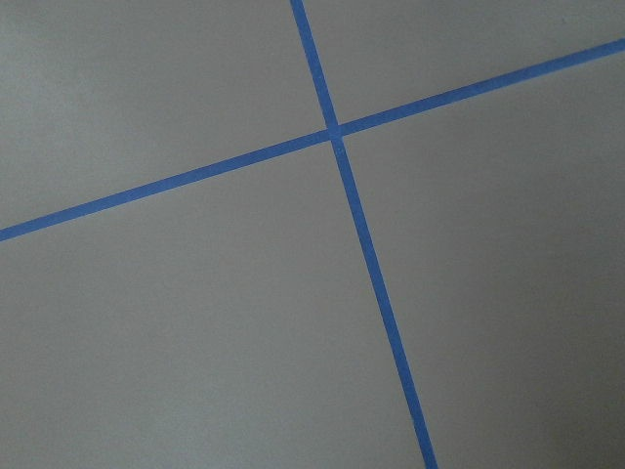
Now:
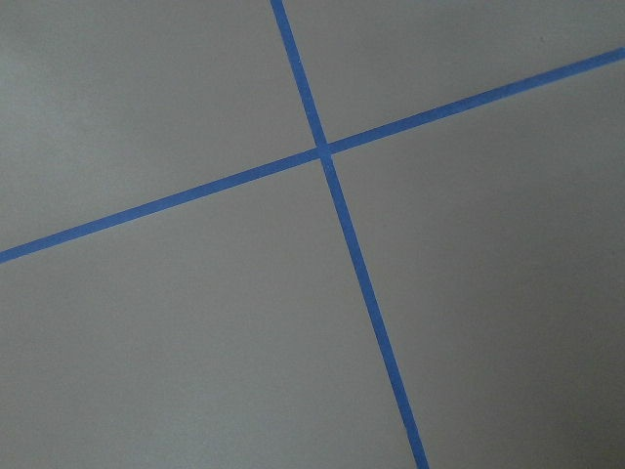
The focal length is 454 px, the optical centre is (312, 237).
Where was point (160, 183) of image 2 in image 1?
[164, 162]
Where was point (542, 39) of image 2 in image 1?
[563, 21]
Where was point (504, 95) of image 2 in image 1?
[522, 78]
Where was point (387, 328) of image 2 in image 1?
[395, 316]
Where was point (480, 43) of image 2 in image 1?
[499, 24]
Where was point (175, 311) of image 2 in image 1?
[177, 295]
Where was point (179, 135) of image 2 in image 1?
[184, 113]
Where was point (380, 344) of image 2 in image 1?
[388, 332]
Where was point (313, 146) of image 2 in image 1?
[324, 127]
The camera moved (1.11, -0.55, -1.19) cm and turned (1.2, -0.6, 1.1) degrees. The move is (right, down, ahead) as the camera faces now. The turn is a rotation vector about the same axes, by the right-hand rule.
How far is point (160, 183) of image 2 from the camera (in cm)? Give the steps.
Match in image 1: (164, 162)
Lens distortion: small
Corrected for the turn = (164, 162) rotated by (-1.2, 0.6, -1.1) degrees = (168, 175)
Shift in x = 168 − 160 = 8 px, too small to triangulate
Depth by eye ≈ 40.6 cm
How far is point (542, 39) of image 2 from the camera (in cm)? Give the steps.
Match in image 1: (563, 21)
Lens distortion: small
Corrected for the turn = (563, 21) rotated by (-1.2, 0.6, -1.1) degrees = (563, 27)
Shift in x = 563 − 542 = 21 px
Pixels from centre = 563 − 312 = 251 px
Depth = (focal length × move right − pixels from centre × move ahead) / shift = (454 × 1.11 − 251 × (-1.19)) / 21 = (503.94 − (-298.69)) / 21 = 802.63 / 21 = 38.2 cm
